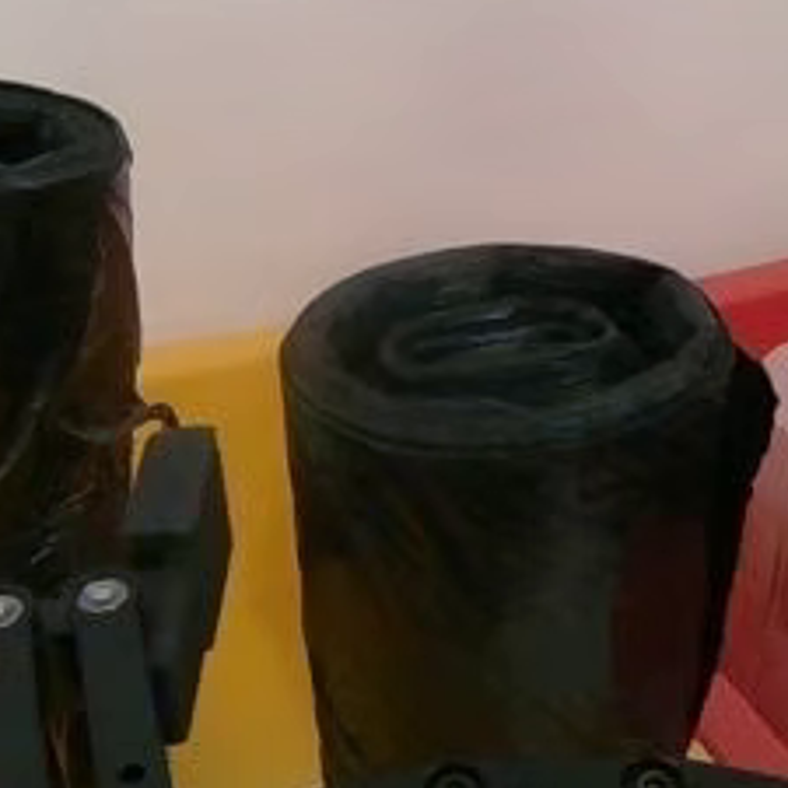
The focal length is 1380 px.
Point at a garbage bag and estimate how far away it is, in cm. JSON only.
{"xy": [523, 425], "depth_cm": 13.9}
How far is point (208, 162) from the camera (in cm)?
37.5
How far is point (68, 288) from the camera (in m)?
0.211
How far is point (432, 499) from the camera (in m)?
0.141
